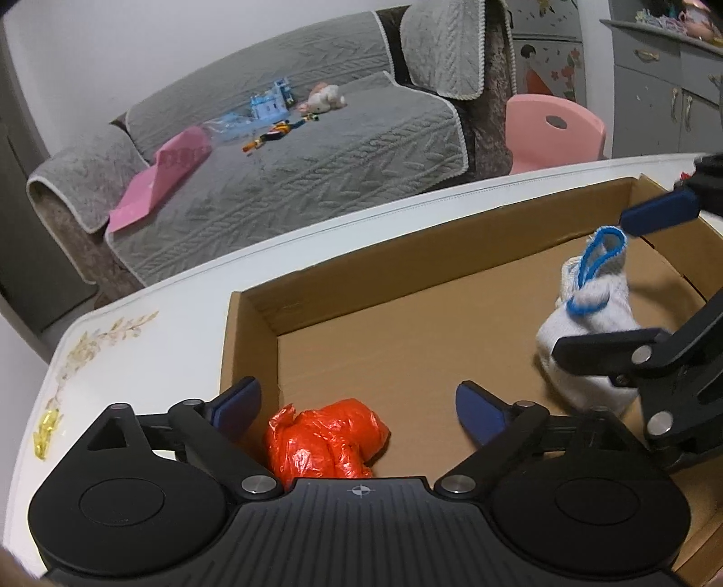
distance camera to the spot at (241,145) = 37.0 inches
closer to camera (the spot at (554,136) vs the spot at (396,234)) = the spot at (396,234)
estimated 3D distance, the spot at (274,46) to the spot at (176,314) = 50.7 inches
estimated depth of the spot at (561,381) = 5.2 inches
